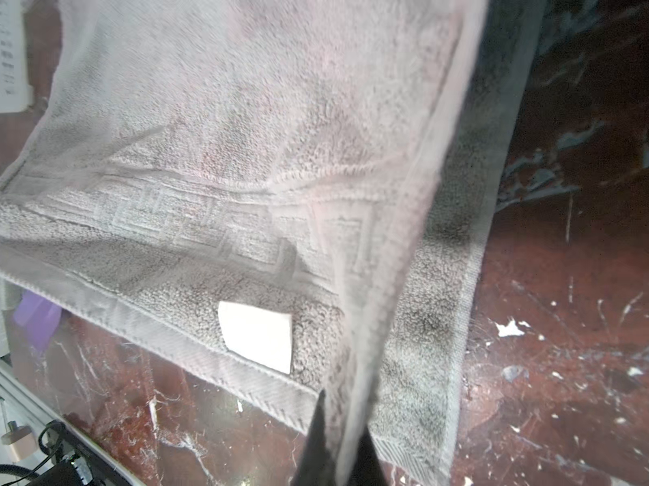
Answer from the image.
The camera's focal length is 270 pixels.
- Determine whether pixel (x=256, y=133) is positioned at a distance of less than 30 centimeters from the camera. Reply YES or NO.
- YES.
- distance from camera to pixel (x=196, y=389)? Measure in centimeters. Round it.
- It's 27 centimeters away.
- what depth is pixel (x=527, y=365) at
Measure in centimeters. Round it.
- 14 centimeters, roughly.
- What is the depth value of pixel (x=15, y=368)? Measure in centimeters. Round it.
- Roughly 51 centimeters from the viewpoint.
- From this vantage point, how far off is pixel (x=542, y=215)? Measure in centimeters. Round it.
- The camera is 13 centimeters from pixel (x=542, y=215).
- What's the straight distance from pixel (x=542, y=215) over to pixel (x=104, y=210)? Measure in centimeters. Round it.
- I'd say 26 centimeters.
